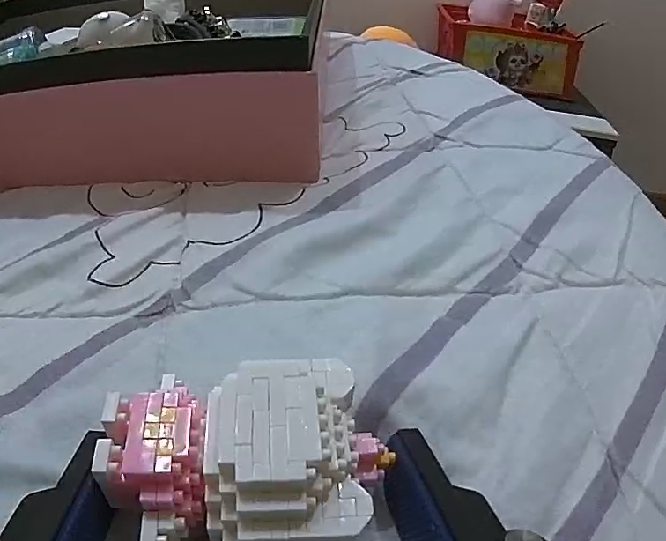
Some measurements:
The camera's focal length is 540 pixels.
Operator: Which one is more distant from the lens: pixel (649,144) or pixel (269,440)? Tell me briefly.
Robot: Looks like pixel (649,144).
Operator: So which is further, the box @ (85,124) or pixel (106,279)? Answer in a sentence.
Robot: It would be the box @ (85,124).
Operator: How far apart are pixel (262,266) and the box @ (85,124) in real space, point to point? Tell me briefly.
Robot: About 10.0 centimeters.
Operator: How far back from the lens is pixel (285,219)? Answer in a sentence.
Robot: Pixel (285,219) sits about 18.5 centimeters away.
